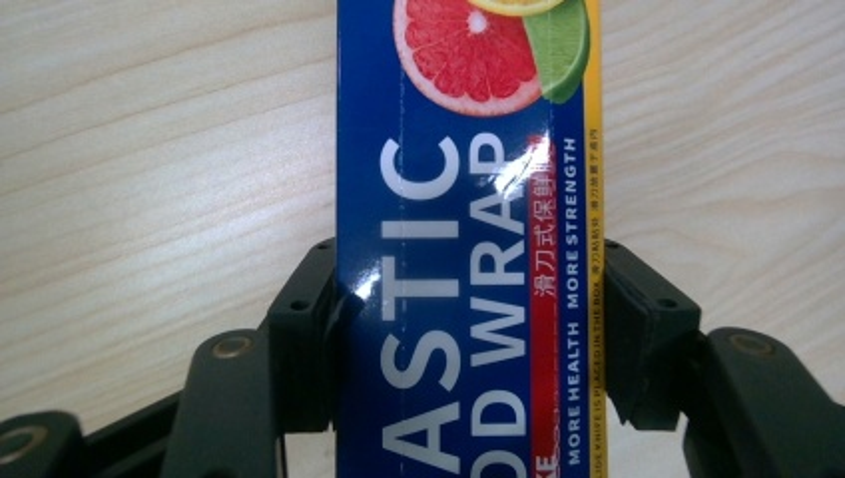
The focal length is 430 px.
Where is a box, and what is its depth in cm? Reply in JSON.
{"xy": [471, 236], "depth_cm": 8.4}
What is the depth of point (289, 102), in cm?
14.0
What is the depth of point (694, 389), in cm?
7.1
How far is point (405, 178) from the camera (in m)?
0.084
